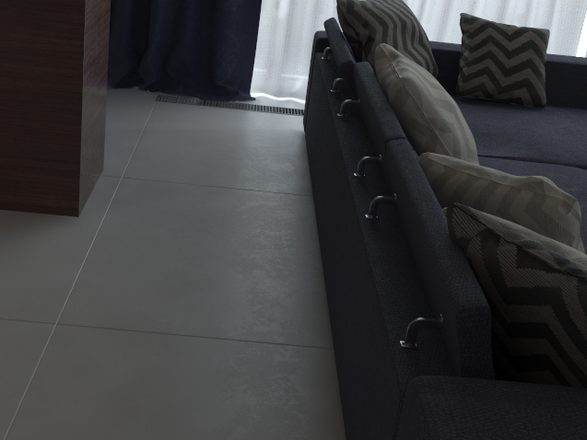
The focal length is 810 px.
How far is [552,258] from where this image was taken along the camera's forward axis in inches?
54.4

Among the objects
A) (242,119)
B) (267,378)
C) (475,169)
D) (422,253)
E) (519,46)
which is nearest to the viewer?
(422,253)

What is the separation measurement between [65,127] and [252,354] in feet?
3.41

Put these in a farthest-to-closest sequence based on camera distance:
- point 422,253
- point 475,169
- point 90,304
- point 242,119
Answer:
point 242,119
point 90,304
point 475,169
point 422,253

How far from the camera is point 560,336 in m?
1.35

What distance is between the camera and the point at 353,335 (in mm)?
1895

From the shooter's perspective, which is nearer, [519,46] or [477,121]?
[477,121]

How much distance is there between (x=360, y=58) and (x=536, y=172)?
2.74 feet

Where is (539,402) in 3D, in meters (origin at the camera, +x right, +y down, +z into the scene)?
(0.37, 0.28, 1.28)

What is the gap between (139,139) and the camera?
3.58 meters

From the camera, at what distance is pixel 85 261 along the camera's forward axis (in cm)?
253

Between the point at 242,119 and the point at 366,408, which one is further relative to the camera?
the point at 242,119

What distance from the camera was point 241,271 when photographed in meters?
2.60

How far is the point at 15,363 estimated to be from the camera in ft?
6.67

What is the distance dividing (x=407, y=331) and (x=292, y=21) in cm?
300

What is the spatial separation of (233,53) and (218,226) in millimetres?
1629

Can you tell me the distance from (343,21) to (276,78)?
123 cm

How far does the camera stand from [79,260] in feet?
8.32

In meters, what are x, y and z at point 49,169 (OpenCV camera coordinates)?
(-0.83, -0.17, 2.73)

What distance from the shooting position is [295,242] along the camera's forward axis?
9.29ft

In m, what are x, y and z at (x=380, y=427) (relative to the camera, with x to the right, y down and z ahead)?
(0.16, 0.37, 1.51)

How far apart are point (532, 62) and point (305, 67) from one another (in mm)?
1255

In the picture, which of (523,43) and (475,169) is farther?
(523,43)
